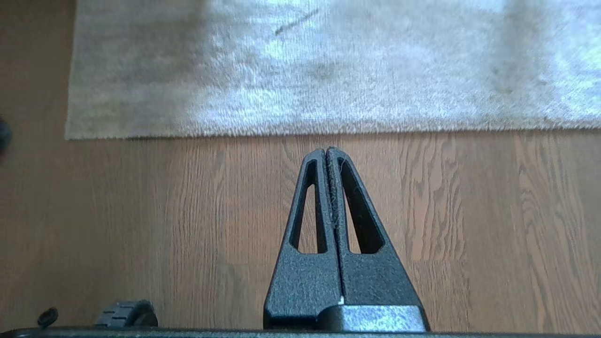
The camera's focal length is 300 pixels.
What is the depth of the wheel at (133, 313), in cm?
54.4
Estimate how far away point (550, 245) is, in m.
0.608
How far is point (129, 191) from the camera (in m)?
0.640
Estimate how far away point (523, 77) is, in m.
0.653
